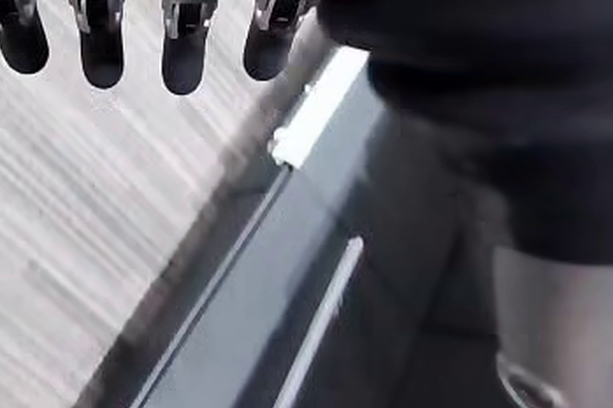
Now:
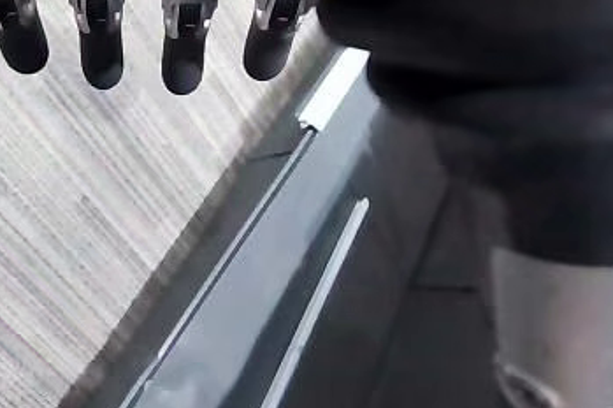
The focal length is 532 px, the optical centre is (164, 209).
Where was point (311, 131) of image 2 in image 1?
[287, 167]
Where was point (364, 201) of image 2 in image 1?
[357, 240]
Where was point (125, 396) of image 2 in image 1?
out of view
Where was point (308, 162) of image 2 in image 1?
[283, 205]
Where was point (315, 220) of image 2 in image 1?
[295, 271]
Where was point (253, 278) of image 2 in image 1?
[218, 350]
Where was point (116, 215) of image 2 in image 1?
[72, 276]
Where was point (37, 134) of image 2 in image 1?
out of view
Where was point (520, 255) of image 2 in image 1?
on the gripper
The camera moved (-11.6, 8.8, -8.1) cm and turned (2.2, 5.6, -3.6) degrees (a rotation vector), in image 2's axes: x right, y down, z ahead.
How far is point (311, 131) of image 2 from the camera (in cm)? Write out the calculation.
Same point in image 1: (287, 167)
Lens distortion: small
Without the rotation = (287, 167) rotated by (-2.2, -5.6, 3.6) degrees = (235, 194)
Disparity in x = 235 - 311 = -76 px
Pixels from centre = 235 - 164 = 71 px
Depth = (focal length * move right - pixels from centre * move ahead) / disparity = (532 * (-11.6) - 71 * (-8.1)) / (-76) = (-6171.2 - (-575.1)) / (-76) = -5596.1 / (-76) = 73.6 cm
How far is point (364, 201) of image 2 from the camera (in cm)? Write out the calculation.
Same point in image 1: (357, 240)
Lens distortion: small
Without the rotation = (357, 240) rotated by (-2.2, -5.6, 3.6) degrees = (298, 269)
Disparity in y = 269 - 201 = 68 px
Pixels from centre = 269 - 209 = 60 px
Depth = (focal length * move down - pixels from centre * move ahead) / disparity = (532 * 8.8 - 60 * (-8.1)) / 68 = (4681.6 - (-486)) / 68 = 5167.6 / 68 = 76.0 cm
